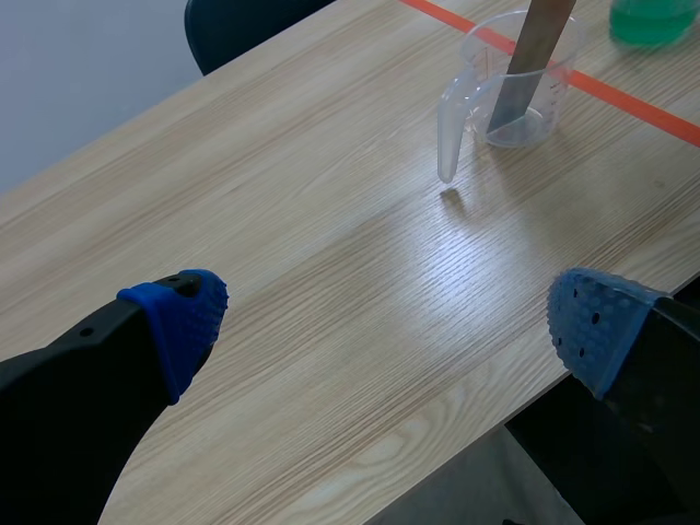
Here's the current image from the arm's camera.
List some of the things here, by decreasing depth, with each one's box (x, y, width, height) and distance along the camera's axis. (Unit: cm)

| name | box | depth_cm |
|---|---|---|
| black chair | [185, 0, 149, 75] | 61.3 |
| orange tape strip | [400, 0, 300, 148] | 36.9 |
| clear plastic measuring cup | [438, 10, 145, 173] | 33.8 |

